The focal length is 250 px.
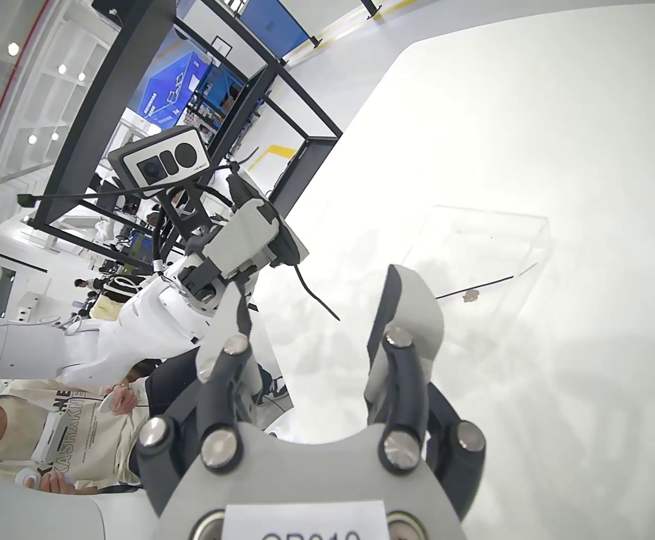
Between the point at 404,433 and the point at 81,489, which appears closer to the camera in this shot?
the point at 404,433

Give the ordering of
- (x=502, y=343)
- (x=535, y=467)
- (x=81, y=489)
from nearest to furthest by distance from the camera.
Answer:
(x=535, y=467)
(x=502, y=343)
(x=81, y=489)

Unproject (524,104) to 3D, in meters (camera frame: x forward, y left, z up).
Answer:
(0.255, -0.231, 0.190)

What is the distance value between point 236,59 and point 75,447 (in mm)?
4722

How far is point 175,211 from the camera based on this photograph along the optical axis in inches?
8.27

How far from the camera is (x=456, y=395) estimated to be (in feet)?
0.668

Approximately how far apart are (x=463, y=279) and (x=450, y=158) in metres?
0.165

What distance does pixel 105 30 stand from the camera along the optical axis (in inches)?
116.77

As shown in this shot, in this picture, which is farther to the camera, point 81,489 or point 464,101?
point 81,489

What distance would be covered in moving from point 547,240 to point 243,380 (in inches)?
10.02

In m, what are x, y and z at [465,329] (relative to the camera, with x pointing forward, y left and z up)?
(0.218, -0.130, -0.053)

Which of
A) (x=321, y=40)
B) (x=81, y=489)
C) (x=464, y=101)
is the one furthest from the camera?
(x=321, y=40)

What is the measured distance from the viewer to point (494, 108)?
281 millimetres

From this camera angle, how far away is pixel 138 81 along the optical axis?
29.10 inches

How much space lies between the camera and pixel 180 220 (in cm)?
22.3

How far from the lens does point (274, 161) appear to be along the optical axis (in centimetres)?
253.1

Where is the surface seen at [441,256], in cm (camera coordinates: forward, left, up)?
(26.0, -12.9, 1.4)

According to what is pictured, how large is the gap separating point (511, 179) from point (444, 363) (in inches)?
7.72

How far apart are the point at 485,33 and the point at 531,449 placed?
53.3 cm

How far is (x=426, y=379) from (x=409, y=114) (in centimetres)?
43.9

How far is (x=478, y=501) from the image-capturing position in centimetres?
16.6

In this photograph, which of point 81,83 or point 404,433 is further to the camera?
point 81,83

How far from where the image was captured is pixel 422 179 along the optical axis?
0.317 m
